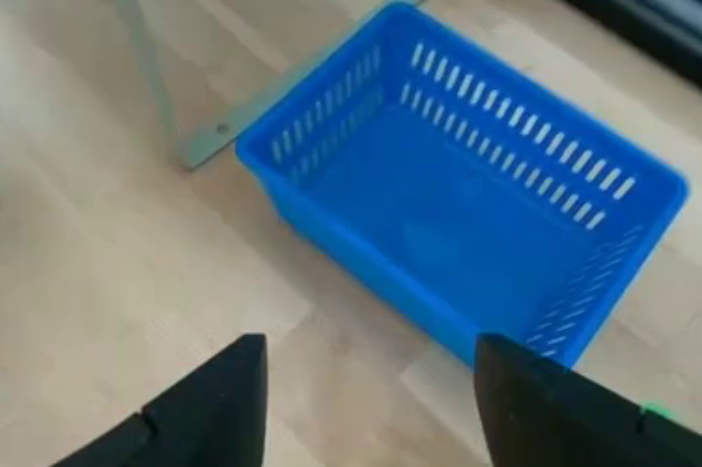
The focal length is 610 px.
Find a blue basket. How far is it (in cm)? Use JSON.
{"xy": [467, 193], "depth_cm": 30.2}
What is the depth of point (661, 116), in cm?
32.8
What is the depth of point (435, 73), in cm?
29.1
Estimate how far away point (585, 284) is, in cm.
25.3
